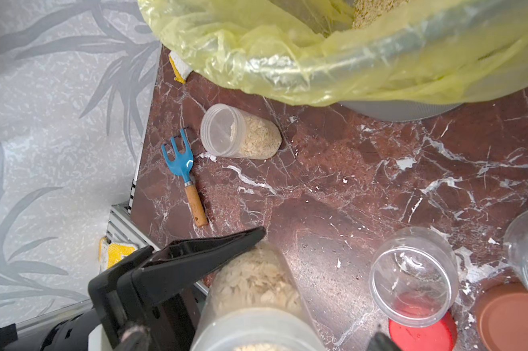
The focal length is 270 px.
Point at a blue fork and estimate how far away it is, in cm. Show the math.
Position in the image: (179, 165)
Opposite edges: (172, 137), (202, 226)
Size in the image = √((202 − 172)² + (226 − 137)²) = 94 px
Actual size ≈ 18.4 cm
Distance from the camera = focal length × actual size / size in the image = 270 × 18.4 / 94 = 52.9 cm
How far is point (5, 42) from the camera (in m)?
0.476
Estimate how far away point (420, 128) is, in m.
0.332
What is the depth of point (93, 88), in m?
0.609
